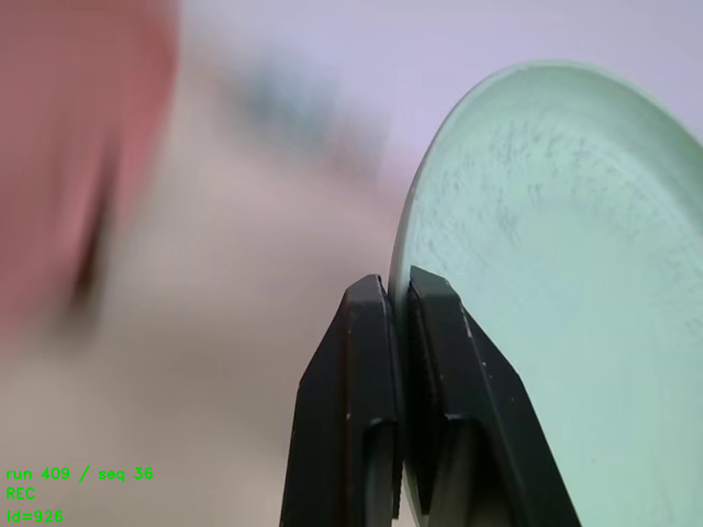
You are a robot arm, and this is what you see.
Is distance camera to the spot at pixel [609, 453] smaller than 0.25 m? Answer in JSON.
{"value": true}
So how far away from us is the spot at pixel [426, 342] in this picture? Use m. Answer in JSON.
{"value_m": 0.070}
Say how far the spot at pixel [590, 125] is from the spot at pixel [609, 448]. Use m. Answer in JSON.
{"value_m": 0.113}
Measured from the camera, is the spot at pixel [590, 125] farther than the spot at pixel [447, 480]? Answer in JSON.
{"value": true}
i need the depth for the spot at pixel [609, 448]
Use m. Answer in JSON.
{"value_m": 0.130}
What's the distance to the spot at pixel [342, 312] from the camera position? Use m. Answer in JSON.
{"value_m": 0.076}
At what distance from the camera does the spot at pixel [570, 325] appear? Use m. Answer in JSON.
{"value_m": 0.140}
